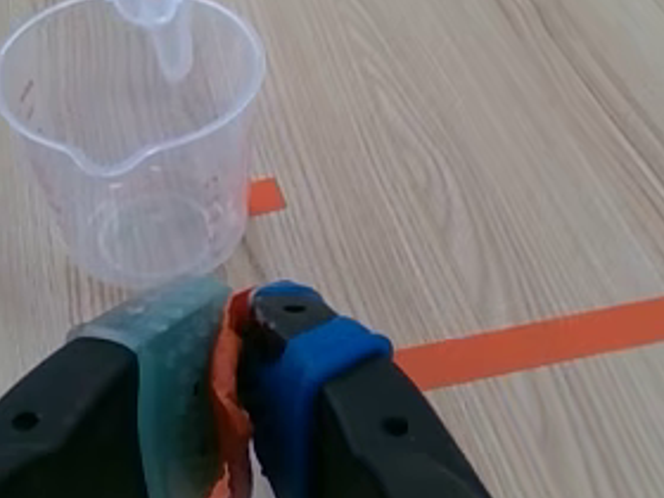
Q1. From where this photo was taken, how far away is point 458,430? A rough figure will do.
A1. Approx. 0.33 meters.

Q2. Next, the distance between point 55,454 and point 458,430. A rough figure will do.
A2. Approx. 0.26 meters.

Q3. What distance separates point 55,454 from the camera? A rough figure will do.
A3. Approx. 0.08 meters.

